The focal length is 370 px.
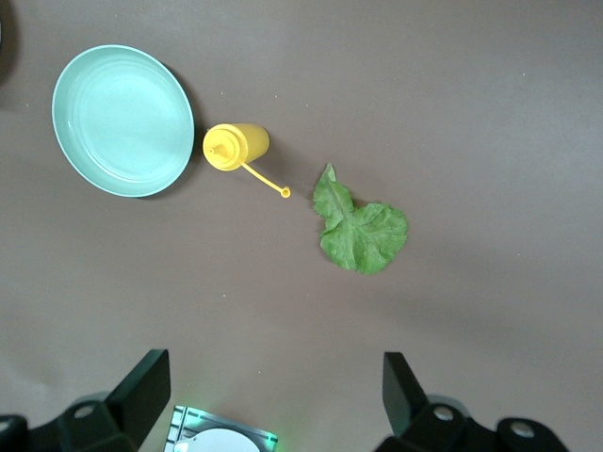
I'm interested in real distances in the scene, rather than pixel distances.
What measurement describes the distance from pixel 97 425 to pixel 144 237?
50.4 centimetres

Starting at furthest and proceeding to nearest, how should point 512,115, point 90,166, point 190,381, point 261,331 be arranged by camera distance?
1. point 190,381
2. point 261,331
3. point 90,166
4. point 512,115

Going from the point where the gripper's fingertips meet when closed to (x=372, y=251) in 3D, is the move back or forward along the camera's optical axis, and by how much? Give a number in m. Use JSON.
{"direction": "forward", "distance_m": 0.367}

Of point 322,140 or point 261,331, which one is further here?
point 261,331

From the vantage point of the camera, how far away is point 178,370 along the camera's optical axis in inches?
24.93

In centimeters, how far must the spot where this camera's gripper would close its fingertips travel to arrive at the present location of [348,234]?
37.2

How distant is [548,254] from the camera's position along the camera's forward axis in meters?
0.52

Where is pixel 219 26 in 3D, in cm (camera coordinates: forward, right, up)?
(47.0, -11.0, 26.1)

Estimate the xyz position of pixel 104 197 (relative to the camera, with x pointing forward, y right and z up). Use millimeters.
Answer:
(550, -304, 46)

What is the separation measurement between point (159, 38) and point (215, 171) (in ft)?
0.62

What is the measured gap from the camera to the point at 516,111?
47.1 cm

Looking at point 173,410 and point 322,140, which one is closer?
point 322,140

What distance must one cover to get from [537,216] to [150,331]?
628mm

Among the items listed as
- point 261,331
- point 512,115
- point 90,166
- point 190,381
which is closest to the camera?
point 512,115

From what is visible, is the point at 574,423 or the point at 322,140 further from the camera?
the point at 574,423

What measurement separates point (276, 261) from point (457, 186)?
28.2 cm

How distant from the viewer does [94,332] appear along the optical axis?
2.045ft

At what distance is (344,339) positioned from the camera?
589 millimetres

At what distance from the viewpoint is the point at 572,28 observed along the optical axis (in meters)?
0.44

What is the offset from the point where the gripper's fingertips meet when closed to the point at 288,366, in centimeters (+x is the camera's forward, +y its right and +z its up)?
(44.8, -1.5, -17.5)

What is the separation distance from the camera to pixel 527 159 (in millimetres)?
487

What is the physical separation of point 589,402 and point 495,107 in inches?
19.76

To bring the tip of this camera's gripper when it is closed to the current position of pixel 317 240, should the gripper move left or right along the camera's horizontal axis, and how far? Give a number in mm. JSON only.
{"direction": "right", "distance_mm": 32}

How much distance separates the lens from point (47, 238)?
57.9cm

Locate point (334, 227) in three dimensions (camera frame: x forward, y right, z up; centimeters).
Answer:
(52.5, 4.4, 0.0)

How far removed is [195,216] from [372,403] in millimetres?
430

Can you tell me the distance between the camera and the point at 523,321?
0.55 metres
